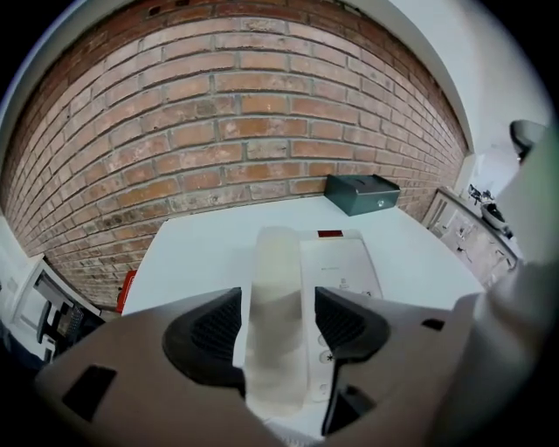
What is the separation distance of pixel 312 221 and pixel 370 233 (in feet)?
0.519

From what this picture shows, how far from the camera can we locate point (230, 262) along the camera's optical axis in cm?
24.3

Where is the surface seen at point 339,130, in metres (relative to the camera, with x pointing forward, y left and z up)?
(0.341, -0.187, 0.291)

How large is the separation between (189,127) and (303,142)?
11.90 inches

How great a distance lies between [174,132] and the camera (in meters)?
0.232

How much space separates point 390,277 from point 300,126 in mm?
420

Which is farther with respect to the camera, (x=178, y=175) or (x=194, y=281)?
(x=178, y=175)

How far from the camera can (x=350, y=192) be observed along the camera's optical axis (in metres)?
0.338

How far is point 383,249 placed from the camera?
259 mm

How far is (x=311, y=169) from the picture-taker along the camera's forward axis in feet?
1.307

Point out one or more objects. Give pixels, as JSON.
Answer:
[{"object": "cream handset", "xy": [278, 280]}]

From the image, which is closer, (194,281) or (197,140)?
(194,281)

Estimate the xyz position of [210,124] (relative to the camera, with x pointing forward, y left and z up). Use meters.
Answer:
(0.253, 0.165, 0.240)

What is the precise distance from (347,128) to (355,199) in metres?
0.240

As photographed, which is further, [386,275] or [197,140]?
[197,140]

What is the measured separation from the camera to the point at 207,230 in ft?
1.039

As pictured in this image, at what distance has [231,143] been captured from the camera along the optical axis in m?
0.295

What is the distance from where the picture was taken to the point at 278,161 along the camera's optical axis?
0.355m
